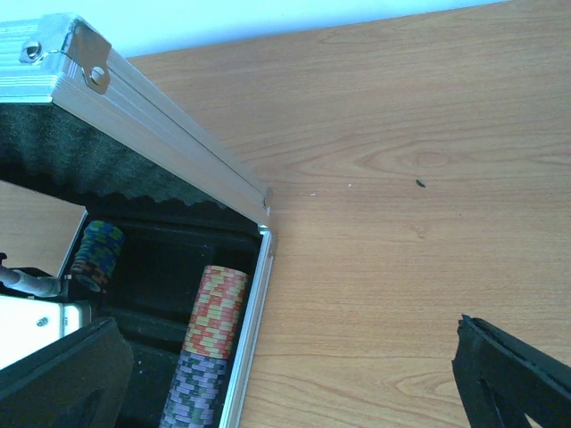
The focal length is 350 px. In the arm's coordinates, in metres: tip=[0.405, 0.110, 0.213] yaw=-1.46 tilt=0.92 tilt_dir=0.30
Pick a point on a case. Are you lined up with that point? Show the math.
Case: at (60, 69)
Where the gripper would land, going straight down: (351, 365)
Offset right in the picture ≈ -0.067 m
Offset up in the picture ≈ 0.078 m
Picture right, in the arm's axes = (cos(yaw), sin(yaw)) = (cos(-1.46), sin(-1.46)) = (0.111, -0.994)
Picture up, in the arm's axes = (-sin(yaw), cos(yaw)) = (0.994, 0.111)
Move = offset right · picture right + offset up · picture up = -0.067 · (0.111, -0.994) + 0.078 · (0.994, 0.111) = (0.070, 0.075) m
Target = tip + move = (0.405, 0.110) + (0.070, 0.075) = (0.475, 0.185) m
Distance to move = √(0.070² + 0.075²) = 0.103 m
Lined up (within 0.02 m)? 0.103 ≥ 0.02, so no
